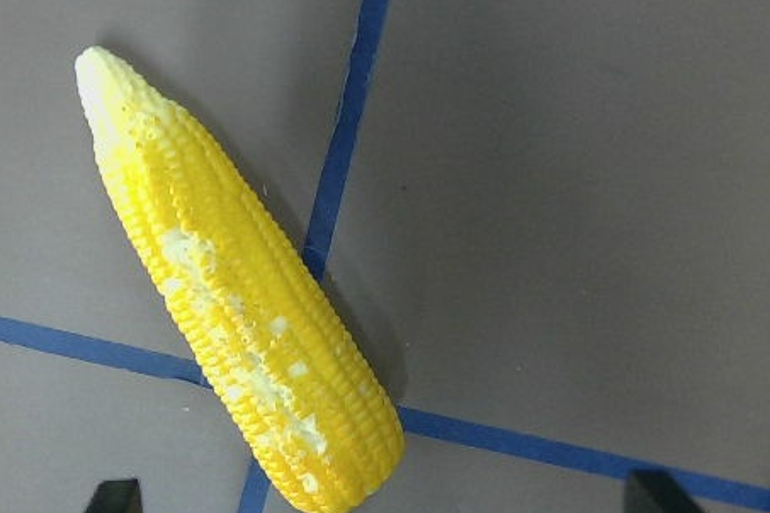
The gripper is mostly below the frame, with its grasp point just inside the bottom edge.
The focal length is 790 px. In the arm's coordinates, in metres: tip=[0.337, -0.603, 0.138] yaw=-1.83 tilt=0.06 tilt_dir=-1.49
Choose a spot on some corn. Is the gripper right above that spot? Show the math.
Corn: at (286, 369)
Going straight down, the gripper lands at: (334, 340)
Offset right in the image ≈ -0.017 m
Offset up in the image ≈ -0.007 m
Image right, in the arm's axes = (cos(yaw), sin(yaw)) = (cos(-1.83), sin(-1.83)) = (-0.256, -0.967)
Image up, in the arm's axes = (-sin(yaw), cos(yaw)) = (0.967, -0.256)
Move = offset right × image right + offset up × image up = -0.017 × (-0.256, -0.967) + (-0.007) × (0.967, -0.256) = (-0.002, 0.018) m
Goal = tip + move = (0.337, -0.603) + (-0.002, 0.018) = (0.335, -0.585) m
Length of the move = √((-0.002)² + 0.018²) = 0.018 m
Lined up (within 0.02 m)? 0.018 < 0.02, so yes
